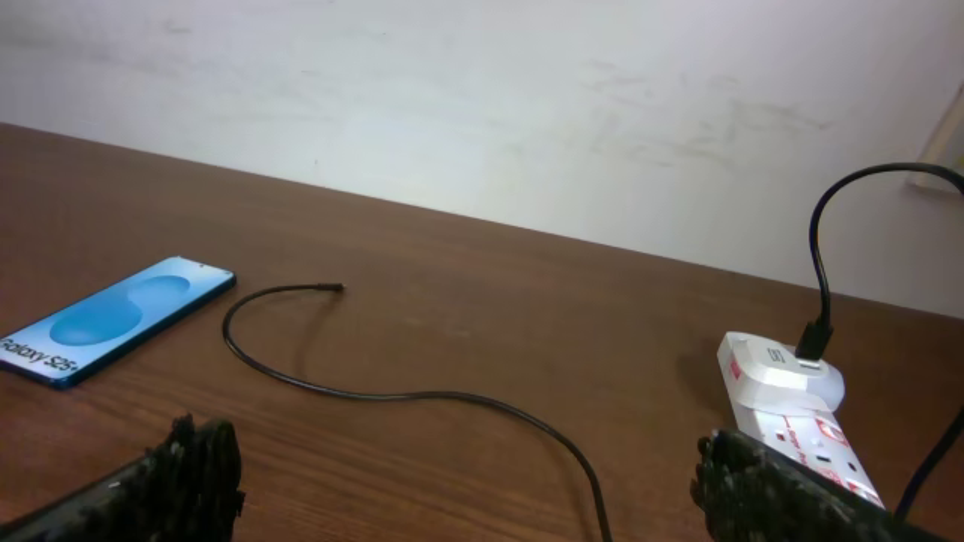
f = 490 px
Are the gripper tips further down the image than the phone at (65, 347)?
Yes.
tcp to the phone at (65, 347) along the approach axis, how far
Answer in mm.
207 mm or so.
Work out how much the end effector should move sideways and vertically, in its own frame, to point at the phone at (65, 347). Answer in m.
It's 0.29 m to the left and 0.12 m down in the gripper's frame.
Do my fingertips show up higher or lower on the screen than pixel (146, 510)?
The fingertips are higher in the photo.
